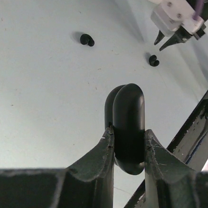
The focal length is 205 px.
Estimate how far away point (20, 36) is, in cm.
31.4
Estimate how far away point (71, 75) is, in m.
0.360
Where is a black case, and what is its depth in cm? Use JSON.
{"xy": [127, 107], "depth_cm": 13.6}
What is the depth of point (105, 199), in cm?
8.7
